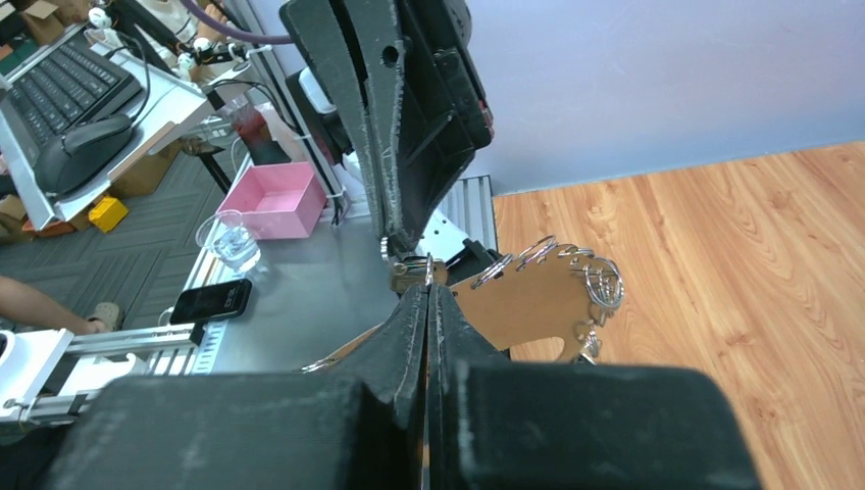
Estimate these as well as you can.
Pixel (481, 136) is 16.7 inches above the table.
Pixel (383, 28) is 19.2 inches above the table.
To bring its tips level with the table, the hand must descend 17.3 inches.
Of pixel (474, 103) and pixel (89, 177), pixel (474, 103) is higher.
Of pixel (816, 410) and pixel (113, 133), pixel (113, 133) is higher.
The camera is 22.0 inches above the table.
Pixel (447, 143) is 16.9 inches above the table.
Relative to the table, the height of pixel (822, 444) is 0.0 inches.
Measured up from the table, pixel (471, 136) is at 16.8 inches.
